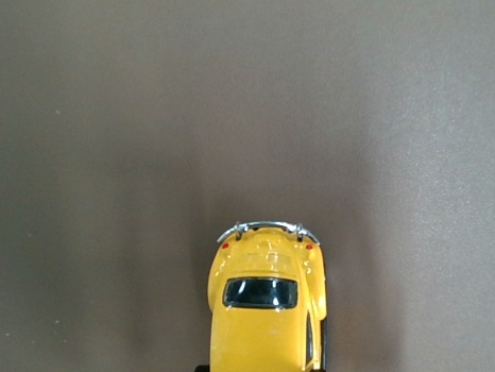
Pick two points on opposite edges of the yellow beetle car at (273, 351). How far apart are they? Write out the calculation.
Real size ~ 4.0 cm
Edge pixels: (210, 351), (323, 351)
Size in the image = 323 - 210 = 113 px
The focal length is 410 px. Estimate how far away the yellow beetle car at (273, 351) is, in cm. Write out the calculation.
Depth = focal length * real size / size in the image = 410 * 4.0 / 113 = 14.5 cm
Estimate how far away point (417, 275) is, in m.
0.164
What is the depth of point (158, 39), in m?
0.167
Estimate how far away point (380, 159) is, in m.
0.160
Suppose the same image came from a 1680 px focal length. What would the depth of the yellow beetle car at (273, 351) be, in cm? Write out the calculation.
Depth = focal length * real size / size in the image = 1680 * 4.0 / 113 = 59.5 cm
